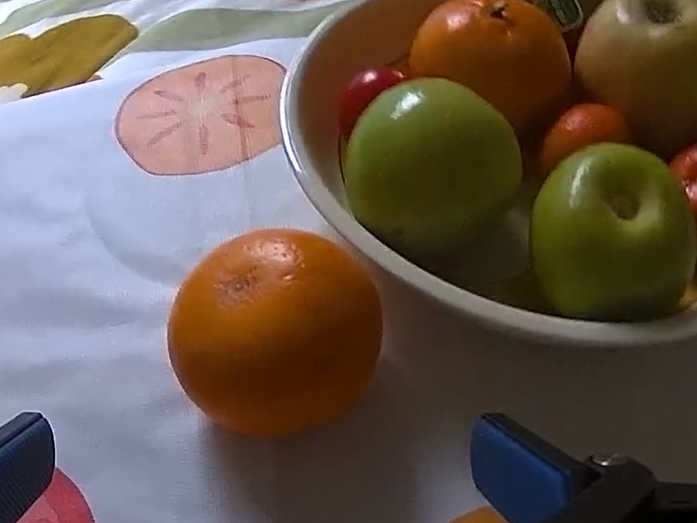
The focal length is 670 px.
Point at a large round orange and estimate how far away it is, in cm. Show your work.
Location: (275, 323)
Endpoints: (167, 332), (382, 332)
Span in pixels = 382 - 167 = 215 px
Real span: about 5.7 cm
Depth = focal length * real span / span in pixels = 670 * 5.7 / 215 = 17.8 cm
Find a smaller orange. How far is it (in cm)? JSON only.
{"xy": [592, 123], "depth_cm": 19.5}
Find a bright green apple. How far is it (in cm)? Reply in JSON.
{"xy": [611, 219], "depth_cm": 15.7}
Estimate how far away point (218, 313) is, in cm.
16.8
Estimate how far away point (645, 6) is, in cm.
19.6
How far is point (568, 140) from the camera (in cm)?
19.7
